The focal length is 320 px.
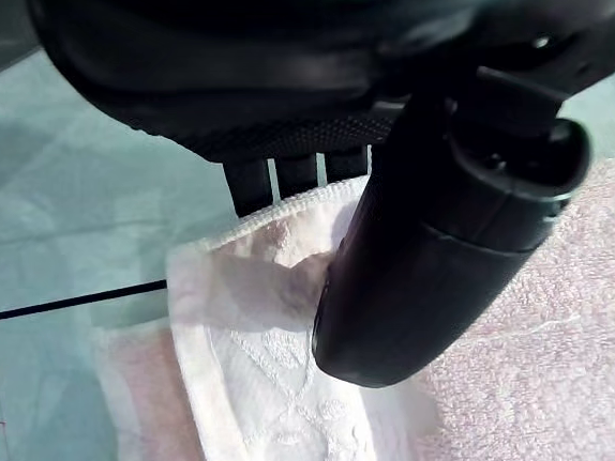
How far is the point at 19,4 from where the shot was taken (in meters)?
0.254

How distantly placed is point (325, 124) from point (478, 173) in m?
0.039

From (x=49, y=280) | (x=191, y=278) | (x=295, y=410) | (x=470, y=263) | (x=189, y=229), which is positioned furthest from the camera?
(x=49, y=280)

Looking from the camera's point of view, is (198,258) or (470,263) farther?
(198,258)

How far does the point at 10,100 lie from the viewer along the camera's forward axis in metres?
0.325

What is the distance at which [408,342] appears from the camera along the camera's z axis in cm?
6.5

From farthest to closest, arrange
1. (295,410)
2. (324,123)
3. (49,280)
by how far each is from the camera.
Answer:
(49,280) → (295,410) → (324,123)

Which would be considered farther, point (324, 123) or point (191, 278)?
point (191, 278)

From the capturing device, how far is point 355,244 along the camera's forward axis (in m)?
0.062

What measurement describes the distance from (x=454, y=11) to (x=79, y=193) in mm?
318

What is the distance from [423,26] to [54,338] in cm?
35.4

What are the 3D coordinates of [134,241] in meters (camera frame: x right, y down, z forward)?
(-0.133, 0.009, 0.260)

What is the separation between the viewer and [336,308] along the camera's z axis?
7.2 cm

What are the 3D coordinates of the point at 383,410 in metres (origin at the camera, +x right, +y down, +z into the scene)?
(0.033, 0.079, 0.135)

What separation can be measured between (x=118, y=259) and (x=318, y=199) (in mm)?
214

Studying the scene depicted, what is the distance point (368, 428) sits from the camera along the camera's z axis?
13.5 centimetres

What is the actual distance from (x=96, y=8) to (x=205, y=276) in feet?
0.445

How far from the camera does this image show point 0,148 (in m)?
0.326

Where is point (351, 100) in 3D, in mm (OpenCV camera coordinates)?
(8, -24, 62)

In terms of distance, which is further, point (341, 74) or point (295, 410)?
point (295, 410)

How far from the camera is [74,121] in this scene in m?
0.292

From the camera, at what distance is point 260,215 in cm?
12.1

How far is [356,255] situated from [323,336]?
2.8 cm
